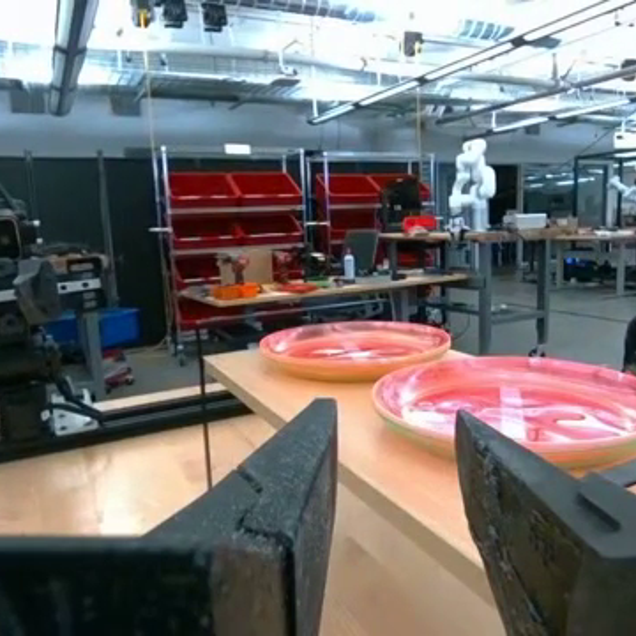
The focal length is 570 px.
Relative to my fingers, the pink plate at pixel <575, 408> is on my right.
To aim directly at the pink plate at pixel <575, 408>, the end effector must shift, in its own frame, down.
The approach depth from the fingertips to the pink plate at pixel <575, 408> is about 181 millimeters.
